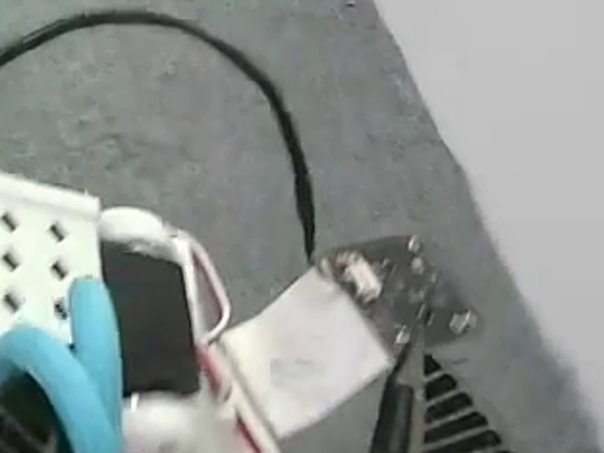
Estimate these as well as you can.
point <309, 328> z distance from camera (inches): 9.2
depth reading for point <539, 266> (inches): 22.7
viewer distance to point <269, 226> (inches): 19.5
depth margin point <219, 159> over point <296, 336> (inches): 10.4
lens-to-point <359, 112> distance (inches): 22.9
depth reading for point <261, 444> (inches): 9.1
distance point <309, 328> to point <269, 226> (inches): 10.4
